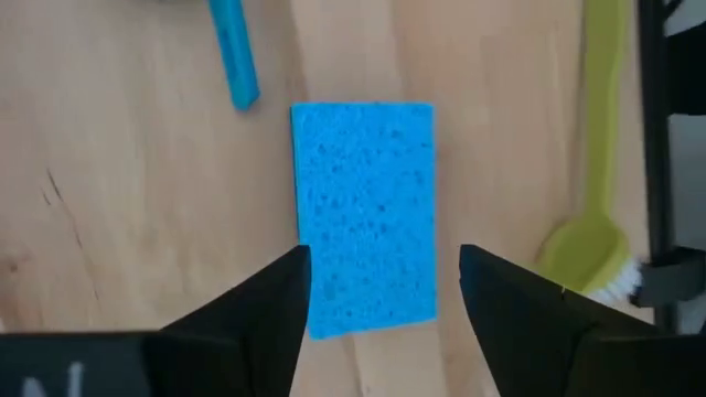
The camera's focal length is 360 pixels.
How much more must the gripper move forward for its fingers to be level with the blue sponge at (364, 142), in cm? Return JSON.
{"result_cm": 5.9}
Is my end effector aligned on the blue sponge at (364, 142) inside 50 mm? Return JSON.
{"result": true}
